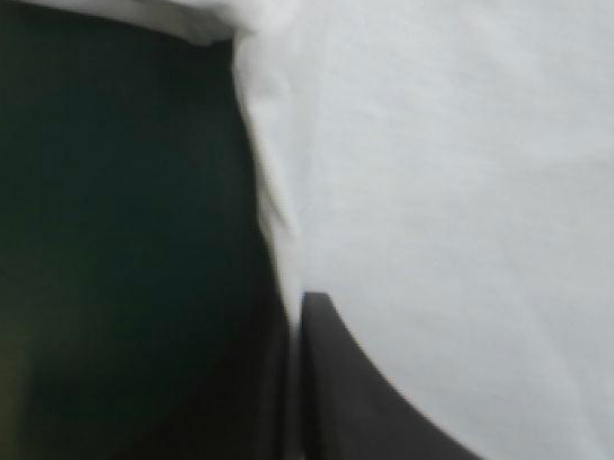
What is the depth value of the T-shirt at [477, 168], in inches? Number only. 5.4
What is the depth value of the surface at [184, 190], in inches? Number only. 5.0
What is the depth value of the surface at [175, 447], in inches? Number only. 2.6
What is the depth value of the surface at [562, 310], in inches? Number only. 5.4
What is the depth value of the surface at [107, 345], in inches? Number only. 4.9
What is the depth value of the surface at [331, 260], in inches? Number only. 5.1
